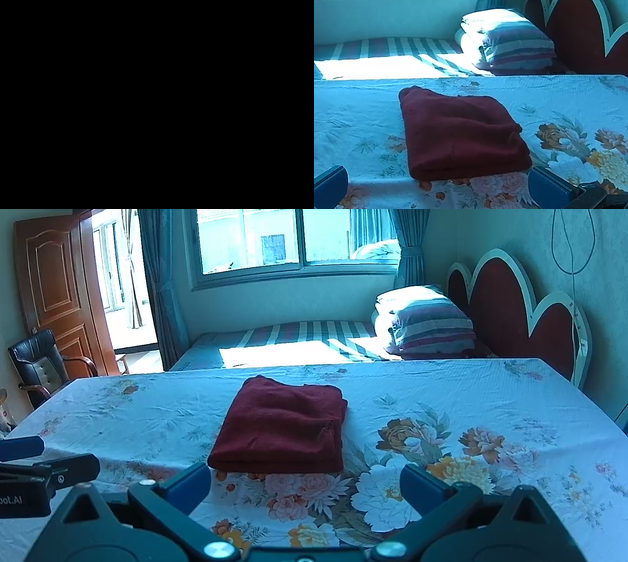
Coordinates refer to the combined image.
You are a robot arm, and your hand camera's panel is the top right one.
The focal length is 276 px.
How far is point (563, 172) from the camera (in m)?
0.469
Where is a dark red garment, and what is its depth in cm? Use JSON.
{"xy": [461, 135], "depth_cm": 49.2}
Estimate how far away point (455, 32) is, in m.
2.104
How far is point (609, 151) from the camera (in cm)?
52.7
